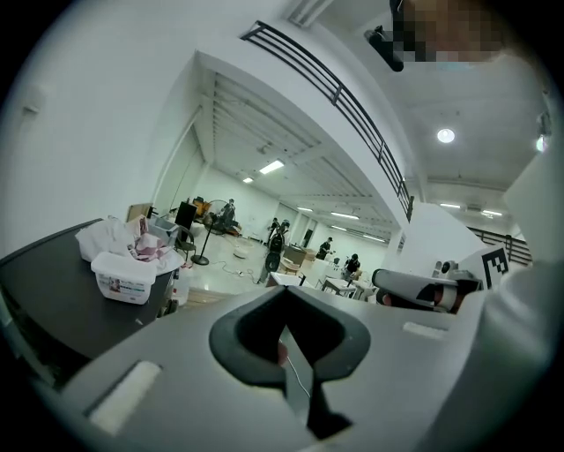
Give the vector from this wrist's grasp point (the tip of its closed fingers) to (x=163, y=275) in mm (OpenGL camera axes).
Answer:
(-426, -131, -242)

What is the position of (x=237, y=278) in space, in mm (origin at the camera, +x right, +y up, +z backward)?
(-980, -1177, -2617)

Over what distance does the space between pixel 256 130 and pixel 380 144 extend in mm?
2540

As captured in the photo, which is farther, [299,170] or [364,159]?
[299,170]

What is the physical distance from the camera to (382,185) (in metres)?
2.135

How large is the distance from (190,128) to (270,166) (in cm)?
183.7

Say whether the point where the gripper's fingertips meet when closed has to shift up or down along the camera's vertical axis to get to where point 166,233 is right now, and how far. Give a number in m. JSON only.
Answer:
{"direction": "down", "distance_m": 0.082}

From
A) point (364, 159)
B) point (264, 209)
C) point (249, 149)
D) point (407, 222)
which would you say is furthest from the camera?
point (264, 209)

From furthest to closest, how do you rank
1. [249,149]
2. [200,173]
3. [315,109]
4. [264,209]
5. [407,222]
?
[264,209] → [200,173] → [407,222] → [249,149] → [315,109]

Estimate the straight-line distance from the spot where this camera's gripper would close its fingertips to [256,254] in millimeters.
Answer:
4813

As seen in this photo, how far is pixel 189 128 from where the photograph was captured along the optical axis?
5.146ft

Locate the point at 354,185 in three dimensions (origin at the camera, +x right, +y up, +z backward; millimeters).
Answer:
(1614, 845, -2786)

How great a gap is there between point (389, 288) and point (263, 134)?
9.157 feet

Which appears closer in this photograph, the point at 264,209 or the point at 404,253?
the point at 404,253

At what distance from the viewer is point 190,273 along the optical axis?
1169 millimetres

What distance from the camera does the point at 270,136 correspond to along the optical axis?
88.02 inches

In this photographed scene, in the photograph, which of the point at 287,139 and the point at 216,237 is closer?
the point at 287,139

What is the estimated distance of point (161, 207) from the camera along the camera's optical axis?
228.3 cm

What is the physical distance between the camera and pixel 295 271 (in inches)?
139.83

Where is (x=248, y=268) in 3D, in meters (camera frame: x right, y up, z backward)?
(-0.915, -1.204, -3.332)

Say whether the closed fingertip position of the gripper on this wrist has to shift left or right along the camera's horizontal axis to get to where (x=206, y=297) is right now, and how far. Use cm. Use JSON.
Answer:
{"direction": "left", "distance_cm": 105.4}

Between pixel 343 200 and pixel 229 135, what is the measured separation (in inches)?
134.11

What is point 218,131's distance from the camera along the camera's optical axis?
2.579 metres

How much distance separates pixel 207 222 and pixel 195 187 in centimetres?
149.2

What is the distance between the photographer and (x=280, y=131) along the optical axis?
2.013 m

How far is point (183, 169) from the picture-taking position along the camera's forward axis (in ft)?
9.005

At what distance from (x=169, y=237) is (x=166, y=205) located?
1.856 m
